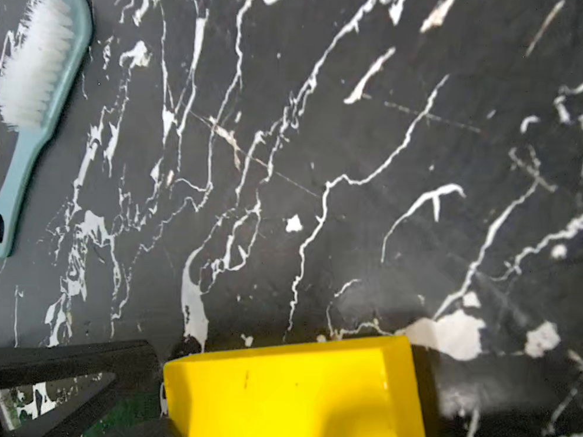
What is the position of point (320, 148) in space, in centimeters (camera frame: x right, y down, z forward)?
(0.9, -1.9, 11.8)

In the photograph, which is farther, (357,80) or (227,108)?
(227,108)

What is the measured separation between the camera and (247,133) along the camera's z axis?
0.14 metres

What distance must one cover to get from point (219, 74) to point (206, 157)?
27 millimetres

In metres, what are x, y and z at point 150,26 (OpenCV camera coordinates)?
(-0.054, -0.071, 0.177)

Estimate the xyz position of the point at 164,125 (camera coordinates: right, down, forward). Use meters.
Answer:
(-0.048, -0.033, 0.170)

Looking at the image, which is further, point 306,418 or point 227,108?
point 227,108

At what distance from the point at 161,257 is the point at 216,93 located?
0.06m

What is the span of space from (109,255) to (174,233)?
0.05 metres

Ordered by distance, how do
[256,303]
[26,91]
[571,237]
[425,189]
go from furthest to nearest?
1. [26,91]
2. [256,303]
3. [425,189]
4. [571,237]

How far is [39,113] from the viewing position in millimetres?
225

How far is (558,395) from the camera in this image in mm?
73

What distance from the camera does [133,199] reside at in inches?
7.24

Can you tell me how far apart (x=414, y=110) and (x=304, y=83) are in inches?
1.50

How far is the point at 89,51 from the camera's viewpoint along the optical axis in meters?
0.21

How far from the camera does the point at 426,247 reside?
9.5 cm

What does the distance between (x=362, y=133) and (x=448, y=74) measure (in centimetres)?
2.6

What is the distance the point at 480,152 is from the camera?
3.42 inches

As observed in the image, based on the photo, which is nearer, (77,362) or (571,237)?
(571,237)

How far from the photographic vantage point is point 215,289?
0.15m

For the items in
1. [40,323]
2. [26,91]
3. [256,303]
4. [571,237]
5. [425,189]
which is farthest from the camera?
[40,323]

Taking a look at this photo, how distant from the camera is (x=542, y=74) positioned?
0.259 ft
